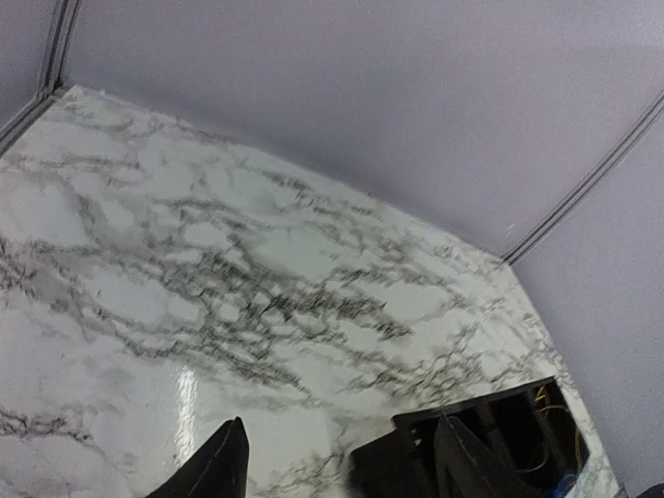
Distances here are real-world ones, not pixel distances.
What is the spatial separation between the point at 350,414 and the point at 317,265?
19.4 centimetres

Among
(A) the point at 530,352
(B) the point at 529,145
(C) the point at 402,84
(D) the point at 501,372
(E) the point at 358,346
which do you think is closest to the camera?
(E) the point at 358,346

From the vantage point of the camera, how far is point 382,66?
0.52 metres

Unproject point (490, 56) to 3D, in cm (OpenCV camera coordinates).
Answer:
(27.7, -36.5, 53.0)

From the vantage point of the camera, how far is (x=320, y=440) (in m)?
0.28

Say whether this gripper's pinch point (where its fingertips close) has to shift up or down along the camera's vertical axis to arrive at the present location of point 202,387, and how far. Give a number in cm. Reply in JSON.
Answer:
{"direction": "down", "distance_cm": 5.2}

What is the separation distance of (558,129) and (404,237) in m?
0.47

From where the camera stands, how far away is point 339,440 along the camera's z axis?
0.939 feet

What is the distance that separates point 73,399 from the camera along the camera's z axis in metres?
0.18

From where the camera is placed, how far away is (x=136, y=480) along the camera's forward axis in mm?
173

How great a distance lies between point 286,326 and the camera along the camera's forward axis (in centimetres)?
34.6

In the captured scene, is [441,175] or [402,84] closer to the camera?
[402,84]

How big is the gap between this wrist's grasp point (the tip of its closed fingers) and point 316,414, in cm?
22.1

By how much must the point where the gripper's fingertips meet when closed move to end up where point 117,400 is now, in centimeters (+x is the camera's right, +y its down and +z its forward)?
(-16.0, 5.1, 11.0)

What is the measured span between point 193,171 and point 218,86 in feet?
0.57

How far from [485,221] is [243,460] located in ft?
2.88

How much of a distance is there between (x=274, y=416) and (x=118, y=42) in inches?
21.91

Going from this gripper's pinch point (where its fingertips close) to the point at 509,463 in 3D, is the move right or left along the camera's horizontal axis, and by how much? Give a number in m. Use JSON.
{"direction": "right", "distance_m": 0.161}

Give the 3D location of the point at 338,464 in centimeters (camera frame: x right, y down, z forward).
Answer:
(0.0, 18.1, 26.9)

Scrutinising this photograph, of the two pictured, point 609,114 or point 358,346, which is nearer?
point 358,346

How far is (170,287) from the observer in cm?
29.5

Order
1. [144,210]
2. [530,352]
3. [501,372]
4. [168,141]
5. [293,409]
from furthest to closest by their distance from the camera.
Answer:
[530,352]
[501,372]
[168,141]
[144,210]
[293,409]

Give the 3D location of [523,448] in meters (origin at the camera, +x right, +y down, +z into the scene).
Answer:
(0.230, 0.240, 0.350)

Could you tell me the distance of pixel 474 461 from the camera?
0.07 metres

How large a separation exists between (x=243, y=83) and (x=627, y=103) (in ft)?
3.01

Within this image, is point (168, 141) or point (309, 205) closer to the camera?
point (168, 141)

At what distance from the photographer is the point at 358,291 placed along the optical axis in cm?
45.4
